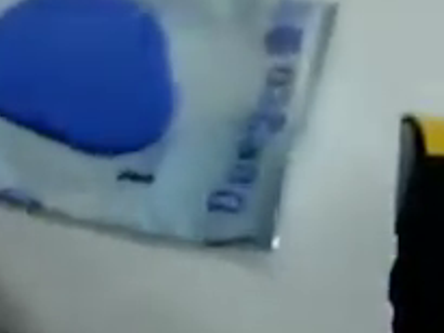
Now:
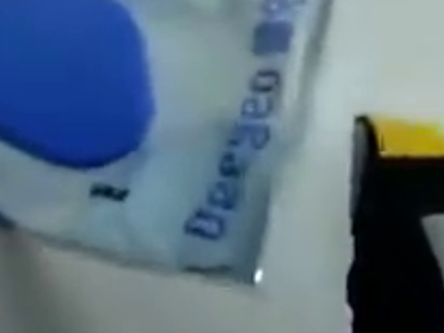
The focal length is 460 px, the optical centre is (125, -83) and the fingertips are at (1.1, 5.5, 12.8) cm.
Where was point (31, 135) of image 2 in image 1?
[61, 126]
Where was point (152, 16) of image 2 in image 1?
[176, 21]
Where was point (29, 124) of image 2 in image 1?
[58, 117]
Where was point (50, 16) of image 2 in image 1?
[78, 20]
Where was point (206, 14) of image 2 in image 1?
[223, 20]
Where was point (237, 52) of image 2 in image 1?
[252, 53]
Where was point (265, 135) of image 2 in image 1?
[279, 122]
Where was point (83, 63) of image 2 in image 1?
[109, 63]
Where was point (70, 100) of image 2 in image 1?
[99, 94]
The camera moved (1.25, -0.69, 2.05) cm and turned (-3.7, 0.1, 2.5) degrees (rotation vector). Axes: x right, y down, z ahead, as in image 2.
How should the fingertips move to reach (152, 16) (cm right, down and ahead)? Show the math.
Same point in image 1: (176, 21)
Lens distortion: small
Corrected for the turn = (176, 21) rotated by (3.7, -0.1, -2.5) degrees = (178, -12)
Disparity in y = -12 − 16 = -28 px
Pixels from centre = -12 − (-83) = 71 px
Depth = (focal length × move down − pixels from centre × move ahead) ÷ disparity = (460 × (-0.69) − 71 × 2.05) ÷ (-28) = (-317.4 − 145.55) ÷ (-28) = -462.95 ÷ (-28) = 16.5 cm
Right of the camera = (x − centre x) × depth ÷ focal length = (152 − 125) × 16.5 ÷ 460 = 1.0 cm
Down from the camera = (y − centre y) × depth ÷ focal length = (16 − (-83)) × 16.5 ÷ 460 = 3.6 cm
Offset = (right, down, depth) − fingertips = (1.0, 3.6, 16.5) − (1.1, 5.5, 12.8) = (-0.1, -1.9, 3.7) cm
Between the fingers? no
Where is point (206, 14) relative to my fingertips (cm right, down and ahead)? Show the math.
Same point in image 1: (223, 20)
Lens distortion: small
Corrected for the turn = (223, 20) rotated by (3.7, -0.1, -2.5) degrees = (225, -15)
Disparity in y = -15 − 14 = -29 px
Pixels from centre = -15 − (-83) = 68 px
Depth = (focal length × move down − pixels from centre × move ahead) ÷ disparity = (460 × (-0.69) − 68 × 2.05) ÷ (-29) = (-317.4 − 139.4) ÷ (-29) = -456.8 ÷ (-29) = 15.8 cm
Right of the camera = (x − centre x) × depth ÷ focal length = (206 − 125) × 15.8 ÷ 460 = 2.8 cm
Down from the camera = (y − centre y) × depth ÷ focal length = (14 − (-83)) × 15.8 ÷ 460 = 3.3 cm
Offset = (right, down, depth) − fingertips = (2.8, 3.3, 15.8) − (1.1, 5.5, 12.8) = (1.7, -2.2, 3.0) cm
Between the fingers? no
